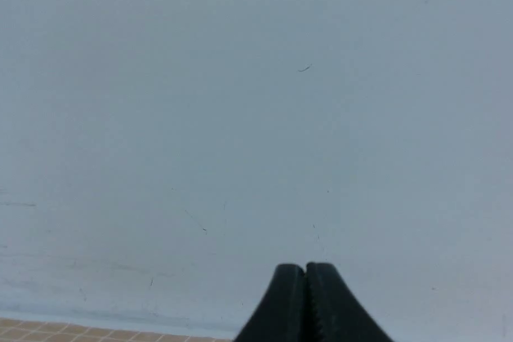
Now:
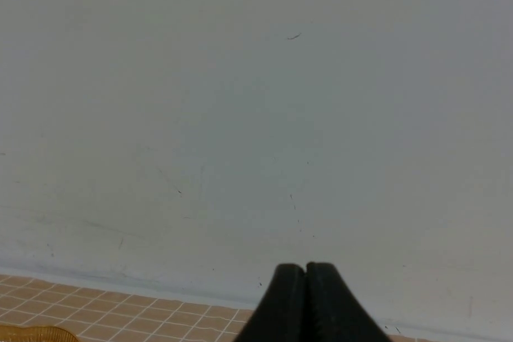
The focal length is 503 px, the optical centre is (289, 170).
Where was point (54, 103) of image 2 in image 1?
[78, 152]
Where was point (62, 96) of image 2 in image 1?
[86, 145]
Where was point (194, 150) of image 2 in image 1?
[215, 187]
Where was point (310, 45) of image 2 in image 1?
[320, 78]
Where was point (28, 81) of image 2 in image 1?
[53, 133]
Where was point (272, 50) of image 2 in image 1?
[283, 85]
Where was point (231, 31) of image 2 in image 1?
[242, 70]
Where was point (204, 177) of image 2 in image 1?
[226, 212]
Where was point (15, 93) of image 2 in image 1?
[42, 145]
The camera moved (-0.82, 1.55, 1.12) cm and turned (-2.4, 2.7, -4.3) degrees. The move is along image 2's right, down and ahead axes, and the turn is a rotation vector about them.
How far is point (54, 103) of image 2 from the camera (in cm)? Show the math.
Match in image 1: (78, 152)
Lens distortion: small
Corrected for the turn = (78, 152) rotated by (2.4, -2.7, 4.3) degrees = (52, 113)
Parallax in y = 113 - 103 = 10 px
Pixels from centre = 113 - 170 = -57 px
Depth = (focal length * move down - pixels from centre * move ahead) / parallax = (503 * 1.55 - (-57) * 1.12) / 10 = (779.65 - (-63.84)) / 10 = 843.49 / 10 = 84.3 cm
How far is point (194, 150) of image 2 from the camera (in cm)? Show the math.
Match in image 1: (215, 187)
Lens distortion: small
Corrected for the turn = (215, 187) rotated by (2.4, -2.7, 4.3) degrees = (190, 159)
Parallax in y = 159 - 150 = 9 px, too small to triangulate
Estimated depth ≈ 83.2 cm
